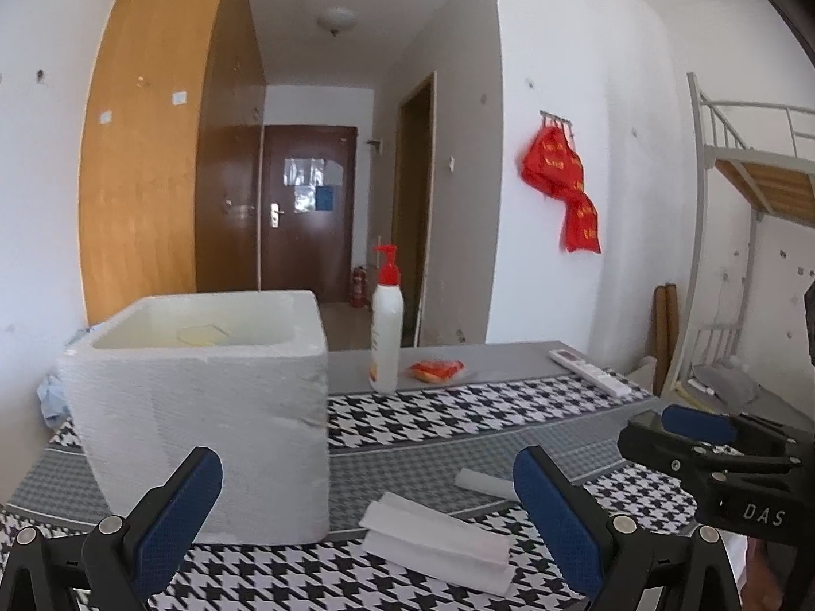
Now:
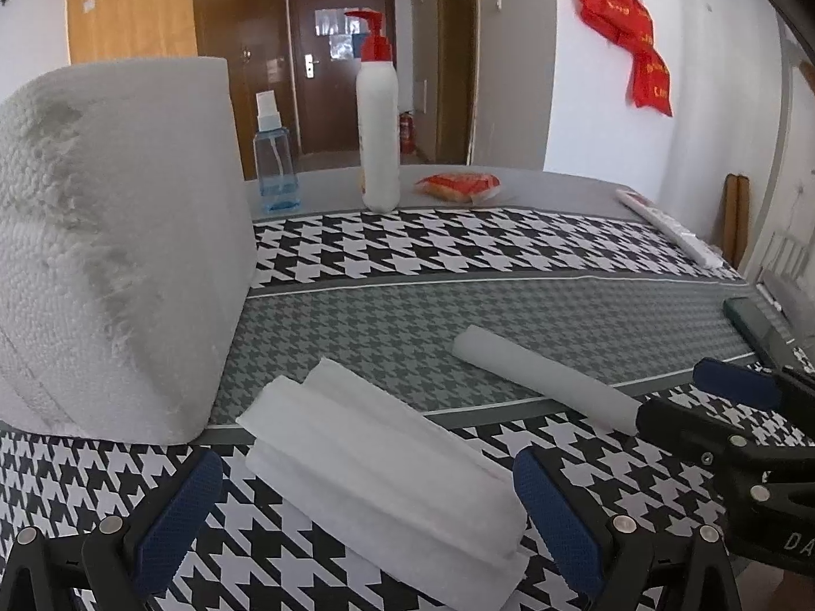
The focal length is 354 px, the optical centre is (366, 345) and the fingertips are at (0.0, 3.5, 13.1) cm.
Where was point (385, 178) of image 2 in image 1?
[391, 372]
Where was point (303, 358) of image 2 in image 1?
[371, 492]
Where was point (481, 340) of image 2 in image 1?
[469, 475]
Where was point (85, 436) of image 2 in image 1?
[225, 543]
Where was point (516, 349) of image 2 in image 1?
[488, 478]
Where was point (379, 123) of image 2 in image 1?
[391, 334]
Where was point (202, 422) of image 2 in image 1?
[327, 529]
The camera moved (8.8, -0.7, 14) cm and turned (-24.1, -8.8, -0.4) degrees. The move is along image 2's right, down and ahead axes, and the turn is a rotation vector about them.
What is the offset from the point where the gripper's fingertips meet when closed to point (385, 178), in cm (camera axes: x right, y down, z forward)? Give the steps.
Match in image 1: (391, 372)
Lens distortion: small
Corrected for the turn = (391, 372) rotated by (24.1, 8.8, 0.4) degrees = (451, 217)
Shift in x = 451 - 385 = 66 px
Pixels from centre = 451 - 366 = 85 px
Depth = (focal length · move right - pixels from centre · move ahead) / shift = (354 · 8.8 - 85 · 14) / 66 = (3115.2 - 1190) / 66 = 1925.2 / 66 = 29.2 cm
Right of the camera ≈ 1.7 cm
Down from the camera ≈ -15.0 cm
From the fingertips = (right, down, depth) - fingertips = (1.7, -15.0, 29.2) - (0.0, 3.5, 13.1) = (1.7, -18.5, 16.1) cm
Between the fingers? no
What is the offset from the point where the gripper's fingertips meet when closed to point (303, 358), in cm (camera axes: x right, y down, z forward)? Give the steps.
Match in image 1: (371, 492)
Lens distortion: small
Corrected for the turn = (371, 492) rotated by (24.1, 8.8, 0.4) degrees = (424, 336)
Shift in x = 424 - 303 = 121 px
Pixels from centre = 424 - 366 = 58 px
Depth = (focal length · move right - pixels from centre · move ahead) / shift = (354 · 8.8 - 58 · 14) / 121 = (3115.2 - 812) / 121 = 2303.2 / 121 = 19.0 cm
Right of the camera = (x - centre x) · depth / focal length = (303 - 366) · 19.0 / 354 = -3.4 cm
Down from the camera = (y - centre y) · depth / focal length = (358 - 345) · 19.0 / 354 = 0.7 cm
From the fingertips = (right, down, depth) - fingertips = (-3.4, 0.7, 19.0) - (0.0, 3.5, 13.1) = (-3.4, -2.8, 5.9) cm
Between the fingers? no
